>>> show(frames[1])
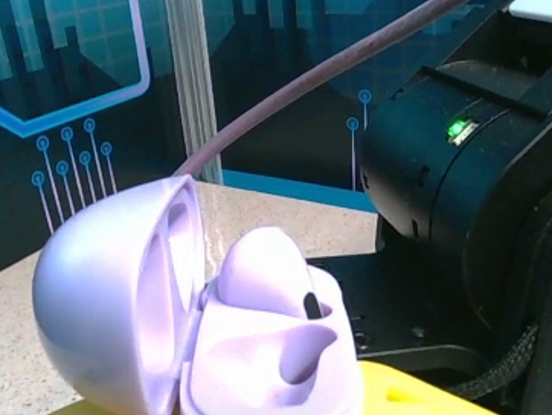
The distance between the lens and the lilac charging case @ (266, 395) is 2.6 inches.
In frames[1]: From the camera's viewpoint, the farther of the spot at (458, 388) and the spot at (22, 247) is the spot at (22, 247).
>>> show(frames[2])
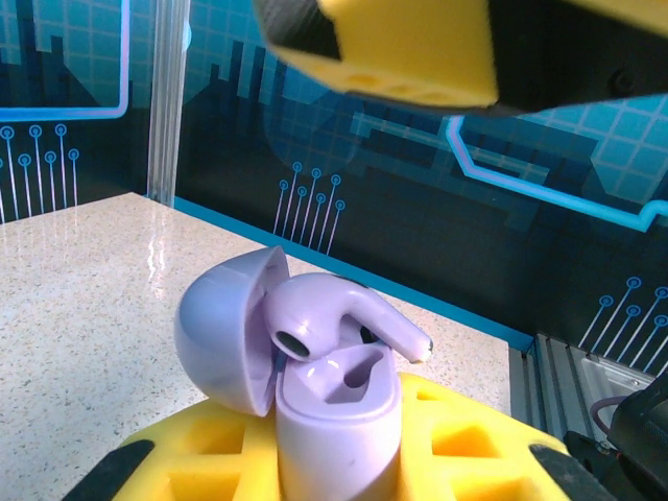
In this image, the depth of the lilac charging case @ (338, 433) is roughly 2.2 inches.
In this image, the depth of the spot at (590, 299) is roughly 23.4 inches.
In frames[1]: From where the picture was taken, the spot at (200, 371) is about 2.7 inches away.
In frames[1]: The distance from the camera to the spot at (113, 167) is 31.9 inches.
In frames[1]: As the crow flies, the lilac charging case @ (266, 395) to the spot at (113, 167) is 30.6 inches.
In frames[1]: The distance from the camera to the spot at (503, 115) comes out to 5.3 inches.
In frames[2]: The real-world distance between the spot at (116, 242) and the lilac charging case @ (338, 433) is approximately 24.4 inches.
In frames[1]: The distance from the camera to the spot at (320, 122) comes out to 32.3 inches.
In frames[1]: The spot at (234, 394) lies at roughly 2.6 inches from the camera.
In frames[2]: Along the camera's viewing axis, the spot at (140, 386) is 14.6 inches out.
